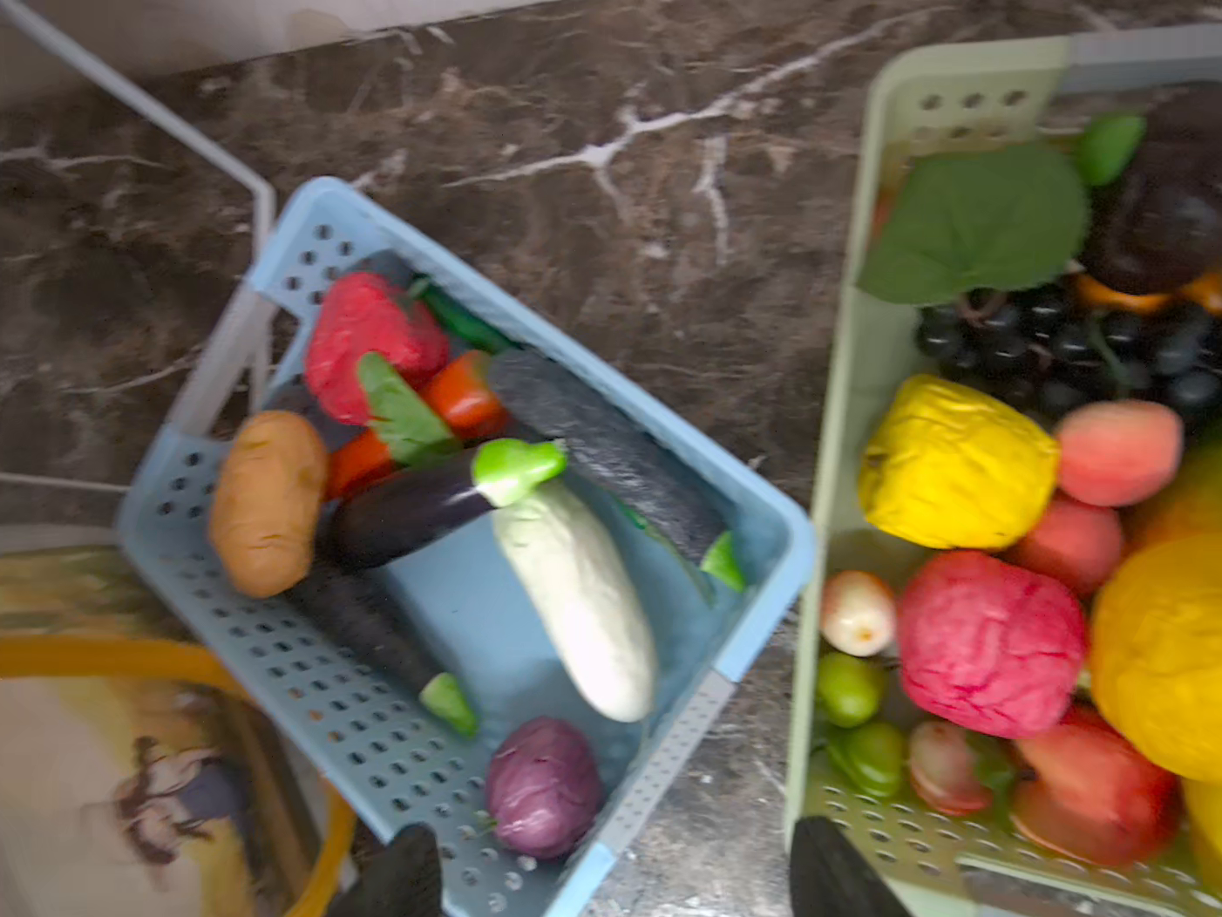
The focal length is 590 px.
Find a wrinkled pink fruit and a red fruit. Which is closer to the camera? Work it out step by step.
Wrinkled pink fruit: at (992, 629), depth ≈ 21.9 cm
Red fruit: at (369, 317), depth ≈ 30.5 cm
Compare the depths: 21.9 < 30.5
Answer: wrinkled pink fruit
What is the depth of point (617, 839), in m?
0.229
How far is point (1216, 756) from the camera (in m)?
0.177
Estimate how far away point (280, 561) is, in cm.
29.5
